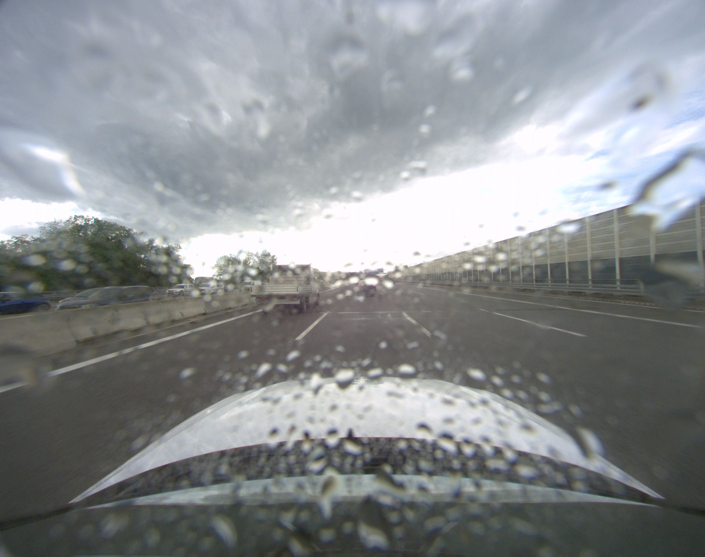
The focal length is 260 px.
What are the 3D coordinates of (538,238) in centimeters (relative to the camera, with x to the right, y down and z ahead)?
(1641, -345, 2391)

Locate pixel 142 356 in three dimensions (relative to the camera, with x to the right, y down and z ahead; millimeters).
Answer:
(-4500, 1653, 5519)

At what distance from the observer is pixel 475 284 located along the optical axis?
3462 cm

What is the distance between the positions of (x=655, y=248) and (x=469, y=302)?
1023 cm

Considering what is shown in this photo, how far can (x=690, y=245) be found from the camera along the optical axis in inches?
505

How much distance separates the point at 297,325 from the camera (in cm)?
881

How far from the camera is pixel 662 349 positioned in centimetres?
522

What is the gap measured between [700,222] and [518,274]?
15.2m

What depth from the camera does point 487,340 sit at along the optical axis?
6235mm

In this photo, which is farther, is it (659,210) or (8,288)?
(8,288)

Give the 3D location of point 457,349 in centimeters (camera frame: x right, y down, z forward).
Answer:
(210, 151, 552)

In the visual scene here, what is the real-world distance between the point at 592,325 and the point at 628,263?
41.7 ft

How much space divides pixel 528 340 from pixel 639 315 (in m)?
6.69

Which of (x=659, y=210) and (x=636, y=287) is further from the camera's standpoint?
(x=636, y=287)

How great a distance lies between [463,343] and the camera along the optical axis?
6056 mm

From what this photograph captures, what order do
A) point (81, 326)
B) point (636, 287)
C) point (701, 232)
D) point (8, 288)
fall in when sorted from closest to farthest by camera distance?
point (81, 326) → point (701, 232) → point (636, 287) → point (8, 288)

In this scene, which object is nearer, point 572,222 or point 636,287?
point 636,287

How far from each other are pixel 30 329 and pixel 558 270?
28.5 m

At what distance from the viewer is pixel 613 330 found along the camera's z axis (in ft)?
23.2

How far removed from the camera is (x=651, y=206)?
14.4 metres

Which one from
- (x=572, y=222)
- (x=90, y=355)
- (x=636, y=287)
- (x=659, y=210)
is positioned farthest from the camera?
(x=572, y=222)

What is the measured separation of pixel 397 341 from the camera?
6403 mm

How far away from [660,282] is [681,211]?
3668mm
